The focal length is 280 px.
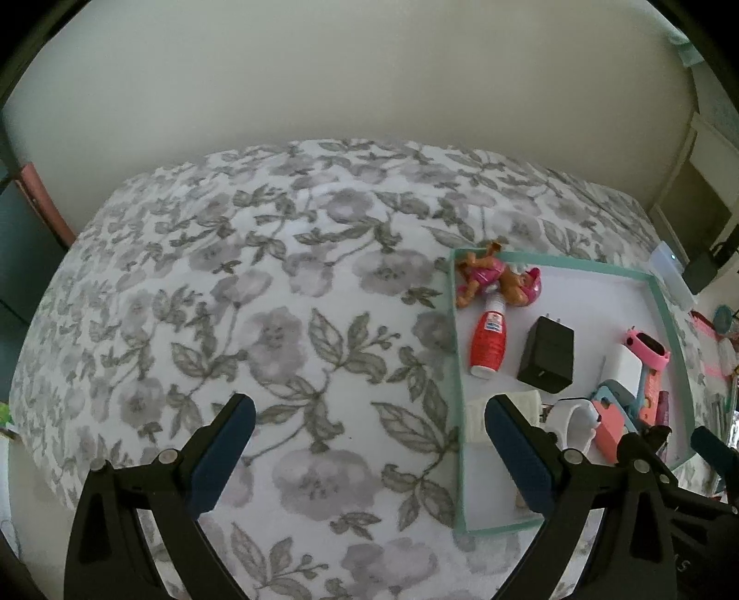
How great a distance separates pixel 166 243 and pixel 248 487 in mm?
342

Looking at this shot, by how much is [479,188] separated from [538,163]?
217 mm

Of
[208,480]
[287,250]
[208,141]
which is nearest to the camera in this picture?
[208,480]

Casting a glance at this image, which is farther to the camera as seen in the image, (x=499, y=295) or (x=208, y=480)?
(x=499, y=295)

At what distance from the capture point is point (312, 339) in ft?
0.773

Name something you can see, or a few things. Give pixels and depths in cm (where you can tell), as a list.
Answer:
- floral bedspread [254,300]: 26.0 cm
- tray [462,369]

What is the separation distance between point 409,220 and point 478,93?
296 millimetres

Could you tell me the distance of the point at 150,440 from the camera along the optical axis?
0.622ft

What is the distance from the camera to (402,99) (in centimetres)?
36.9

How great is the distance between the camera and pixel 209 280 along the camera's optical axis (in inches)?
10.92

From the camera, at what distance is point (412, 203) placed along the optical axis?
30.1 centimetres

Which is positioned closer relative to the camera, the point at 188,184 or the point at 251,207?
the point at 251,207

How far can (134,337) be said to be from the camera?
24.7cm

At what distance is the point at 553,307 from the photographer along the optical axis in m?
0.233

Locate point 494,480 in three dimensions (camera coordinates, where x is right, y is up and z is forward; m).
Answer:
(0.092, -0.119, 0.168)

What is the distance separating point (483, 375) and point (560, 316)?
0.109 metres

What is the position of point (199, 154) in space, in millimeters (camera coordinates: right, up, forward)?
(-376, 362, 474)

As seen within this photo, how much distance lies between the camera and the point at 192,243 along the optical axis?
1.033ft
